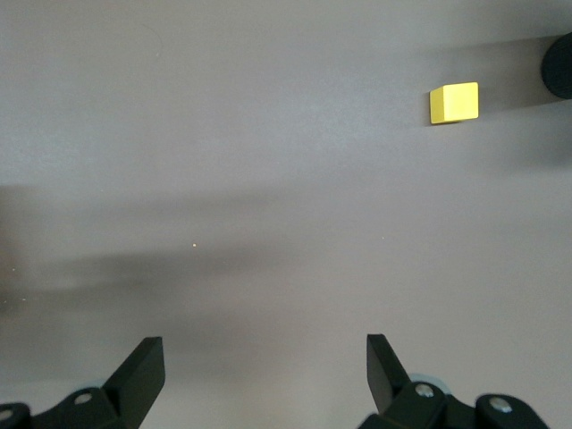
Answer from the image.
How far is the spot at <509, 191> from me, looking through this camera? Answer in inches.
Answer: 22.0 in
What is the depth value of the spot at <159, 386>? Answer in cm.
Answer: 14.6 cm
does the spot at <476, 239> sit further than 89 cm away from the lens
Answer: nope
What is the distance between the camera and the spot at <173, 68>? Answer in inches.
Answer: 20.8 in
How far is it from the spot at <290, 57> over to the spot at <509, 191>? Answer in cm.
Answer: 41.2 cm
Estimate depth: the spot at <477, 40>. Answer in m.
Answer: 0.521 m
